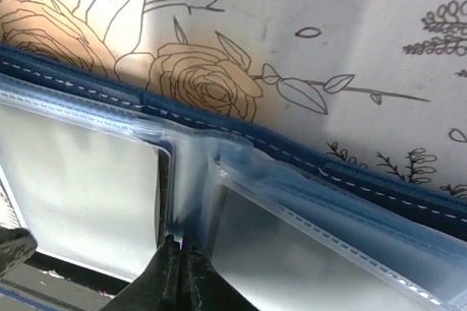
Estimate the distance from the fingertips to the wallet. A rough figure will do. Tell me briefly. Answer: Distance from the fingertips to the wallet: 0.06 m.
